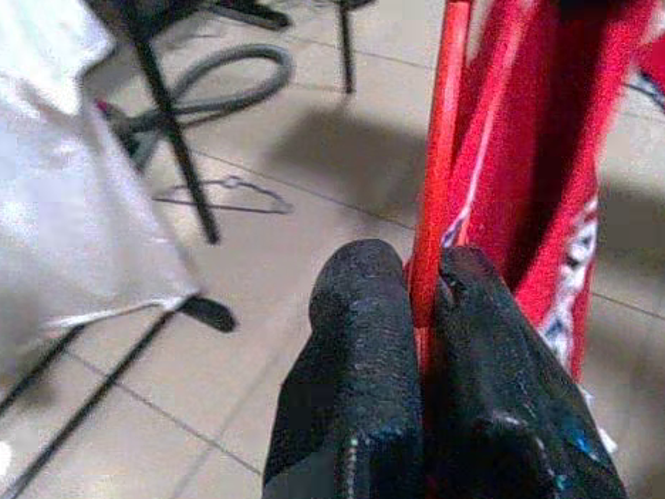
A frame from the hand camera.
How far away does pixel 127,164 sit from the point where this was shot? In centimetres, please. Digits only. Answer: 83.4
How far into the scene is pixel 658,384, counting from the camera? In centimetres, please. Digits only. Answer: 89.1
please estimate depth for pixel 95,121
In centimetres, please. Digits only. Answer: 76.1
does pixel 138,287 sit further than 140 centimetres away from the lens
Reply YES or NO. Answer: NO
